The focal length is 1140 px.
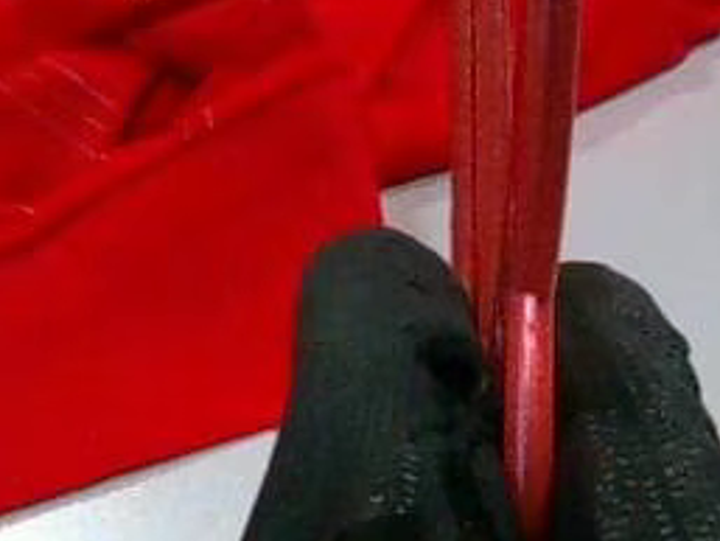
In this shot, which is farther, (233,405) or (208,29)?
(208,29)

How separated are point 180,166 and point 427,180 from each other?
76 millimetres

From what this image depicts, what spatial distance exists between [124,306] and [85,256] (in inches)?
0.71

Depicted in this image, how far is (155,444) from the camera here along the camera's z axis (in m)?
0.246

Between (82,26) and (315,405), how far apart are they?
0.892ft

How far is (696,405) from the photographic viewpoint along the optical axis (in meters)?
0.072

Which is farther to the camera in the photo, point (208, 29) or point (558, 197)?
point (208, 29)

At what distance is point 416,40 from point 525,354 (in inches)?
10.93

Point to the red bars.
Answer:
(502, 43)

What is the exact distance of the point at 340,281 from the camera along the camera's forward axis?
0.253 ft

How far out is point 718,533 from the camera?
62mm

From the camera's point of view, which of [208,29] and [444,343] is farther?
[208,29]

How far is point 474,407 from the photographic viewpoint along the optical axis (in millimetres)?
69

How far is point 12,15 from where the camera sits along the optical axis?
0.320 m

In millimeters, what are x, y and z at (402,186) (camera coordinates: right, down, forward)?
(11, -24, 317)

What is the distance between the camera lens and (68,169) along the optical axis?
0.997 feet

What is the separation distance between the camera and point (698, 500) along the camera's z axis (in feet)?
0.208

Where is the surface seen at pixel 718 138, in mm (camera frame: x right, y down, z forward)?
(106, -39, 331)
